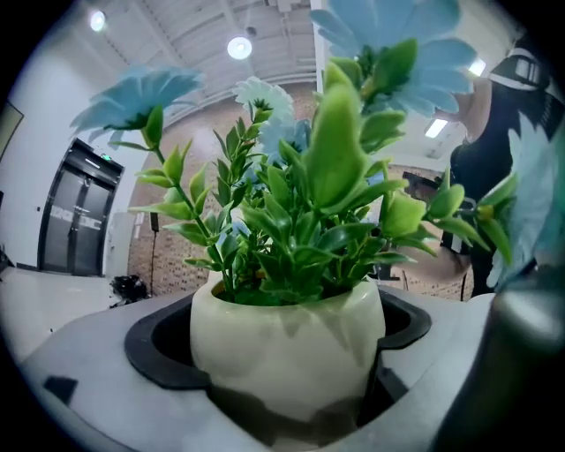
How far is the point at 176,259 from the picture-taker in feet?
6.102

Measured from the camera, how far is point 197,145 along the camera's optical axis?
8.172 feet

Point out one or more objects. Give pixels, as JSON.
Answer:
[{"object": "flower pot", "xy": [288, 349]}]

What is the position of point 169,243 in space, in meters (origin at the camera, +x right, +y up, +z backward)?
(-2.124, -0.330, -1.967)

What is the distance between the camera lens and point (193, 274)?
5.736ft

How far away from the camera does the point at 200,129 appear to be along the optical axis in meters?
2.669

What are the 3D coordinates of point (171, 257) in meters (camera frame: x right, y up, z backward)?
(-1.997, -0.565, -1.889)

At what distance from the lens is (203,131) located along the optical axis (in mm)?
2616

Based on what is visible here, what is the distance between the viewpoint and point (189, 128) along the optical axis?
282.8cm

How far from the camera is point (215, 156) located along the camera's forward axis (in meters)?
2.258

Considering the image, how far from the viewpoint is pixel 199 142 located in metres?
2.500
